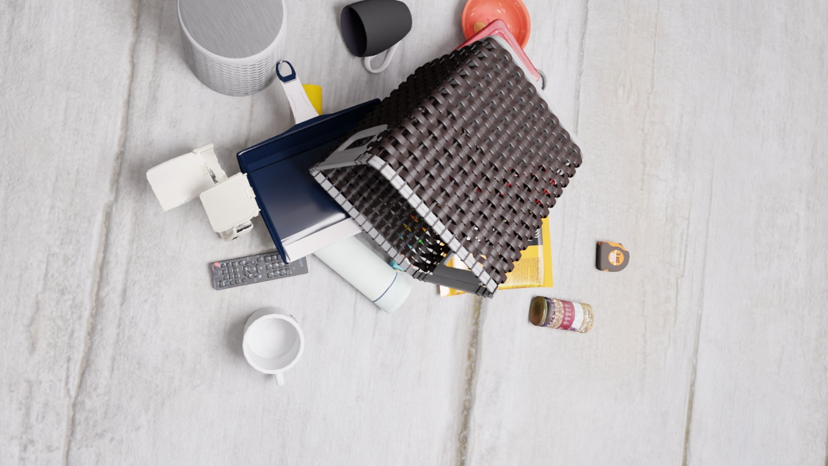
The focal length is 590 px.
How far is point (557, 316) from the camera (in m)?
1.068
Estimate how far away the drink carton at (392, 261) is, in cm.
102.5
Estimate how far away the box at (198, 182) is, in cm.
85.3
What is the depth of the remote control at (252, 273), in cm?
96.9
